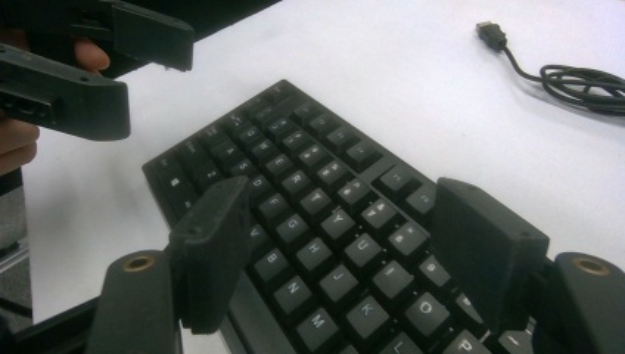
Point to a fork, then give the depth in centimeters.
I can't answer that: there isn't a fork in the photo.
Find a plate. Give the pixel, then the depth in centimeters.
I can't find the plate in this picture.
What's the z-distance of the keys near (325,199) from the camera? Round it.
It's roughly 17 cm from the lens.
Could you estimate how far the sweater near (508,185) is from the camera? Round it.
I can't tell, because I don't see any sweater.
